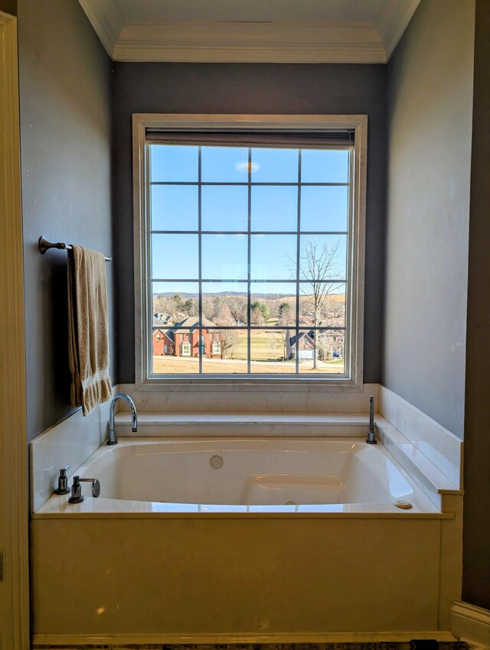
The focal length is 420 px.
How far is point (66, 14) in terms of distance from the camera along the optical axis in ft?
5.74

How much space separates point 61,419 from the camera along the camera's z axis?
1.75 meters

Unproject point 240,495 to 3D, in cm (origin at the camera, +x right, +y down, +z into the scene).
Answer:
(-3, 89, 219)

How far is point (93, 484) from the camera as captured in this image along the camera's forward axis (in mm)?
1766

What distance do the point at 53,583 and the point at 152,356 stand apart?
128 cm

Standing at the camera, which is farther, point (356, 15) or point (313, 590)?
point (356, 15)

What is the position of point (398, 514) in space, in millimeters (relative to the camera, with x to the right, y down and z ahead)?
(569, 702, 1560)

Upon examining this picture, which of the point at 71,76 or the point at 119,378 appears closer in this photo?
the point at 71,76

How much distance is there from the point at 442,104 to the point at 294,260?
3.65 feet

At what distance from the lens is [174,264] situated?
8.39ft

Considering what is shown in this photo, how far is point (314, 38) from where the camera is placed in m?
2.29

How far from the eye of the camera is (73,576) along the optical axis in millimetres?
1567

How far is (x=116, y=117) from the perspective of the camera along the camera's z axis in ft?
7.89

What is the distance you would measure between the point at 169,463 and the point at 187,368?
60 centimetres

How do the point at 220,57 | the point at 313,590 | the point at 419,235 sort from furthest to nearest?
1. the point at 220,57
2. the point at 419,235
3. the point at 313,590

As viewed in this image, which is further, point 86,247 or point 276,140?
point 276,140

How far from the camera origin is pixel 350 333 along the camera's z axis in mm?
2518

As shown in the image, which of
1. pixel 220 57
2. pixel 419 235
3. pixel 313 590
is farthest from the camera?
pixel 220 57

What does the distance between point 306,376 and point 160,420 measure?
0.90 metres

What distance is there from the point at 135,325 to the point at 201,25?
168cm

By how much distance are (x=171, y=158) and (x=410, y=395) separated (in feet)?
6.18

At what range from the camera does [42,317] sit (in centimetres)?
161

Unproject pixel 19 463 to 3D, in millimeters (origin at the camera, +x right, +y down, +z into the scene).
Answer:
(-793, 486, 1480)
